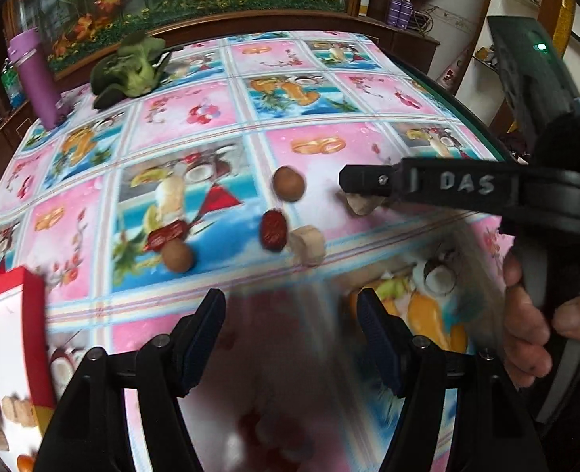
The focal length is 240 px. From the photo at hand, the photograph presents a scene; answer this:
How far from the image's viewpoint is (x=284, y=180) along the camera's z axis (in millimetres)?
160

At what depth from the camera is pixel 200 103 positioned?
0.24 metres

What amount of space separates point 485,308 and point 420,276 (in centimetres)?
6.7

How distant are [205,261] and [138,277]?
49 mm

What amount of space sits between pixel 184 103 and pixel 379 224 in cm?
25.6

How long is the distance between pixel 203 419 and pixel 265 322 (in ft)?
0.22

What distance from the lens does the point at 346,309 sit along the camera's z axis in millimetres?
136

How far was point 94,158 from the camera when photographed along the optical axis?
19.3 cm

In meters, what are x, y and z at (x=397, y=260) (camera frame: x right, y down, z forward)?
(0.073, 0.017, 0.155)

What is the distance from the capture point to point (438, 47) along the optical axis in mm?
936

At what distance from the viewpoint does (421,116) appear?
0.26m

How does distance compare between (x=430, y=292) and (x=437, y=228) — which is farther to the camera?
(x=437, y=228)

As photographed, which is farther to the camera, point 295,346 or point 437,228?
point 437,228

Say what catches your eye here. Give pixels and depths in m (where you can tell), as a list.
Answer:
- green leafy vegetable [134, 69]: 0.218 m
- dark red date [273, 231]: 0.146 m
- brown ball [178, 257]: 0.128 m
- purple bottle [35, 77]
- pale beige chunk [307, 245]: 0.141 m
- red-rimmed white tray [35, 307]

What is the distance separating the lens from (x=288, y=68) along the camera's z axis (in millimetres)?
305

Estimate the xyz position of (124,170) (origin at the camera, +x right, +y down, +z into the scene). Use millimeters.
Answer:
(-154, -61, 184)

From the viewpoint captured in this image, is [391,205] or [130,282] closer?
[130,282]

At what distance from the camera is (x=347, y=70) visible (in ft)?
1.05
